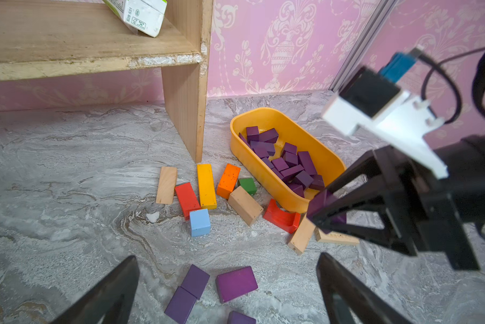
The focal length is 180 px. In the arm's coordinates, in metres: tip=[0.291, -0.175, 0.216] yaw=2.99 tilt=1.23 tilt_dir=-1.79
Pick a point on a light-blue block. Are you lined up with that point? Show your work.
Light-blue block: at (199, 216)
Spot straight below the gripper: (200, 309)
Gap right in the picture ~ -0.016 m
Gap up in the picture ~ 0.109 m
Picture right, in the arm's axes = (cos(yaw), sin(yaw)) = (cos(2.99), sin(2.99)) = (-0.989, 0.151)
Picture up, in the arm's axes = (-sin(yaw), cos(yaw)) = (-0.151, -0.989)
Move = gap right * picture right + gap up * picture up = -0.016 * (-0.989, 0.151) + 0.109 * (-0.151, -0.989) = (-0.001, -0.110) m
Goal = tip + move = (0.291, -0.175) + (-0.001, -0.110) = (0.290, -0.285) m
Length of the move = sqrt((-0.001)**2 + (-0.110)**2) = 0.110 m
Lined up (within 0.02 m)? 0.110 >= 0.02, so no
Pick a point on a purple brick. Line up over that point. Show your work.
Purple brick: at (236, 282)
Spot straight below the gripper: (200, 309)
Gap right in the picture ~ 0.046 m
Gap up in the picture ~ 0.027 m
Picture right, in the arm's axes = (cos(yaw), sin(yaw)) = (cos(2.99), sin(2.99)) = (-0.989, 0.151)
Picture up, in the arm's axes = (-sin(yaw), cos(yaw)) = (-0.151, -0.989)
Move = gap right * picture right + gap up * picture up = 0.046 * (-0.989, 0.151) + 0.027 * (-0.151, -0.989) = (-0.050, -0.020) m
Goal = tip + move = (0.291, -0.175) + (-0.050, -0.020) = (0.241, -0.195) m
Length of the move = sqrt((-0.050)**2 + (-0.020)**2) = 0.054 m
Already lined up (within 0.02 m)? 0.054 >= 0.02, so no
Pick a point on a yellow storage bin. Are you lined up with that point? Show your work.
Yellow storage bin: at (267, 118)
Spot straight below the gripper: (200, 309)
Gap right in the picture ~ 0.132 m
Gap up in the picture ~ 0.369 m
Picture right, in the arm's axes = (cos(yaw), sin(yaw)) = (cos(2.99), sin(2.99)) = (-0.989, 0.151)
Picture up, in the arm's axes = (-sin(yaw), cos(yaw)) = (-0.151, -0.989)
Move = gap right * picture right + gap up * picture up = 0.132 * (-0.989, 0.151) + 0.369 * (-0.151, -0.989) = (-0.186, -0.345) m
Goal = tip + move = (0.291, -0.175) + (-0.186, -0.345) = (0.105, -0.520) m
Length of the move = sqrt((-0.186)**2 + (-0.345)**2) = 0.392 m
Lined up (within 0.02 m)? 0.392 >= 0.02, so no
